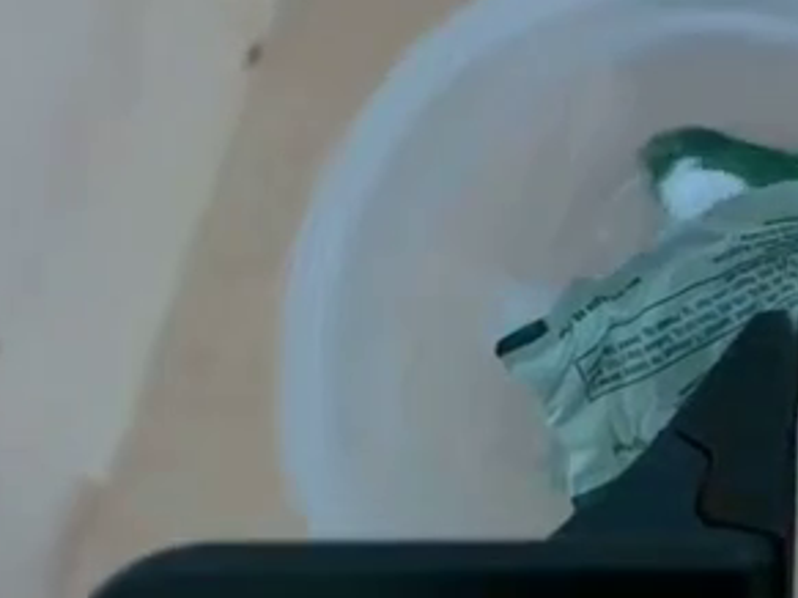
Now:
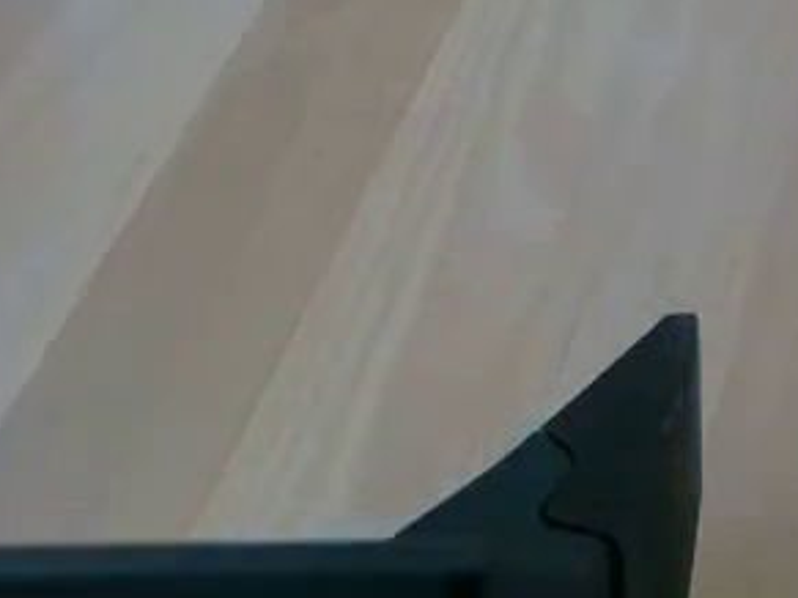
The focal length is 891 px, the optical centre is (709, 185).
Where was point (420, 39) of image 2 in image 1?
out of view
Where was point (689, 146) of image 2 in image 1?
out of view
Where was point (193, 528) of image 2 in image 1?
[493, 28]
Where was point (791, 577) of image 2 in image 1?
out of view
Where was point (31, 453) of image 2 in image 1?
out of view
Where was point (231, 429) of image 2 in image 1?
out of view
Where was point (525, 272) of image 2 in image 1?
out of view
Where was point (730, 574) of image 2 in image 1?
out of view
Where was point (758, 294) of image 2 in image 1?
out of view
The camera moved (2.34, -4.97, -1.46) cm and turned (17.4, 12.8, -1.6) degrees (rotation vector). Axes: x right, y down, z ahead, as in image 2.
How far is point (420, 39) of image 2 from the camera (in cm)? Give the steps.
Same point in image 1: out of view, so can't triangulate
Depth by eye ≈ 22.5 cm
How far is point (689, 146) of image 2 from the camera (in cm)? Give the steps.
Same point in image 1: out of view, so can't triangulate
Depth by eye ≈ 21.8 cm
